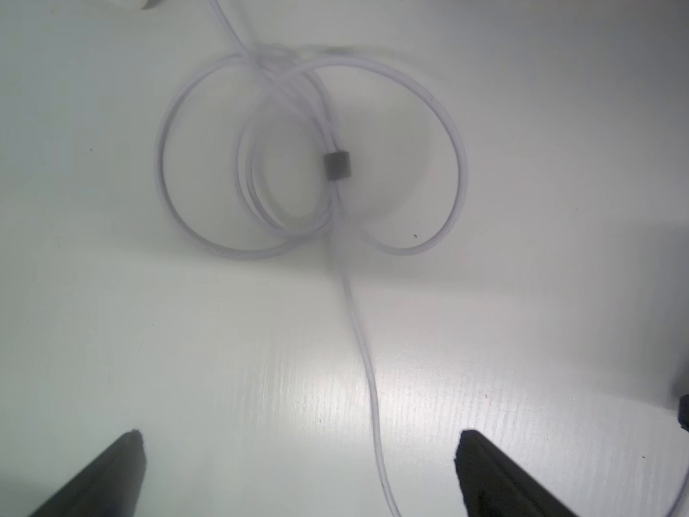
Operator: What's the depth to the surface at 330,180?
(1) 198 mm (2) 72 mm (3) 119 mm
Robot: (1) 198 mm
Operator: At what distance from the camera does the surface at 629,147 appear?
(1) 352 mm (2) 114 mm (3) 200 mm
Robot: (3) 200 mm
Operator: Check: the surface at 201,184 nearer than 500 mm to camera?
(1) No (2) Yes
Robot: (2) Yes
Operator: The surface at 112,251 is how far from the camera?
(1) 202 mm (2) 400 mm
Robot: (1) 202 mm
